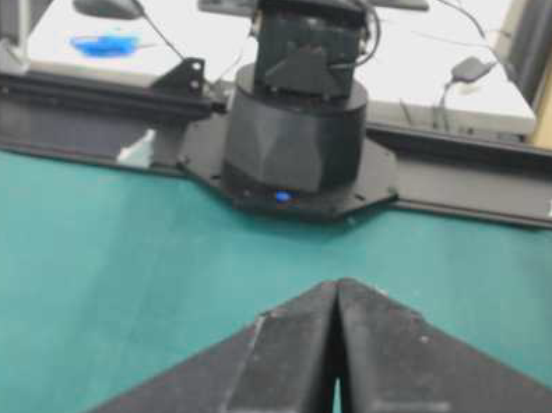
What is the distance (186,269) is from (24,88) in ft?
1.23

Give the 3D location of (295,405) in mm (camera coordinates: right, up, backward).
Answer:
(2, -22, -98)

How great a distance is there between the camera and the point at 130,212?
2.497 ft

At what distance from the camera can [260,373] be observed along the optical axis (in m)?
0.11

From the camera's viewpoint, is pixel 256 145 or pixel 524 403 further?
pixel 256 145

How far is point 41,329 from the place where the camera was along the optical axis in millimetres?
605

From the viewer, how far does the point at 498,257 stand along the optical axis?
766 mm

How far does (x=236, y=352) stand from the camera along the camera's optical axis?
0.11 meters

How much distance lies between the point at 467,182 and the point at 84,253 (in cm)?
39.5

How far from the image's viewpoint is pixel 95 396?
55.0 centimetres

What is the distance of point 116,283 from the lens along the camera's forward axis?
2.177ft

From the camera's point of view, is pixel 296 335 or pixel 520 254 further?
pixel 520 254

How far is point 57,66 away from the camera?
1109 mm

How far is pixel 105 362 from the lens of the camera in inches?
22.91

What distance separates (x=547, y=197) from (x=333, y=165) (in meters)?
0.25

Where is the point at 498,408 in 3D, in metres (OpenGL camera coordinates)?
(0.023, -0.021, -0.091)

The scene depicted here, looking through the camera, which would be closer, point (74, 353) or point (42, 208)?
point (74, 353)

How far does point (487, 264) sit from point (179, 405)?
68.3 cm

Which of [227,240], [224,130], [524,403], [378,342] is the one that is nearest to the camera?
[524,403]

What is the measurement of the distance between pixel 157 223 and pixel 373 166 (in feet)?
0.72

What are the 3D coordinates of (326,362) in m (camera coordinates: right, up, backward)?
(0.007, -0.022, -0.126)

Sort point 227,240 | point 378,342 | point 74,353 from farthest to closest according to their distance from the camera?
point 227,240 > point 74,353 > point 378,342

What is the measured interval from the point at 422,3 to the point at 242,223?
90.4 cm
